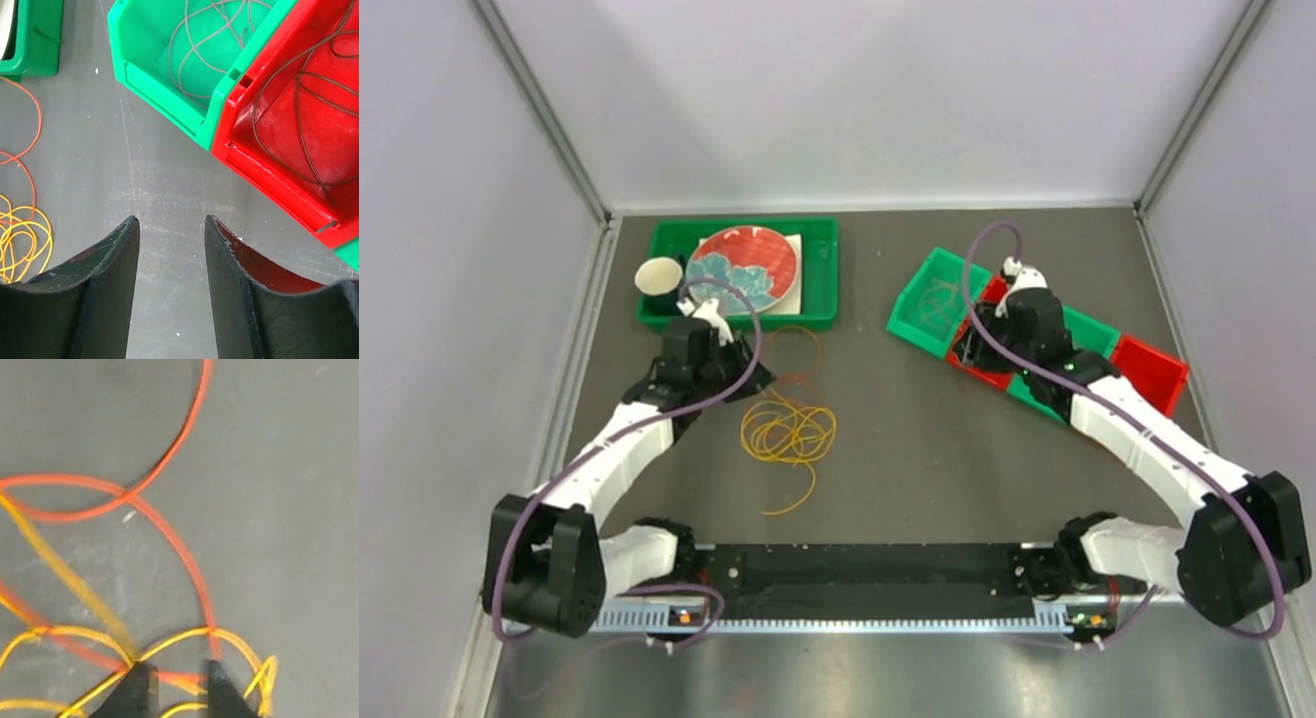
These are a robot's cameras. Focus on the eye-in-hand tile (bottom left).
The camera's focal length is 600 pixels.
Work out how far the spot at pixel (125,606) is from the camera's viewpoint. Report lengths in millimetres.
241 mm.
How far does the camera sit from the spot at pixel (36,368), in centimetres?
22.0 cm.
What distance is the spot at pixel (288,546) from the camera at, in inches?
11.3 in.
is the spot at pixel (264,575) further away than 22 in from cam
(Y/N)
N.
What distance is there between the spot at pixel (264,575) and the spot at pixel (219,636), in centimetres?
3.7 cm.
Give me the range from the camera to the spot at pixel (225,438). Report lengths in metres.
0.265 m.
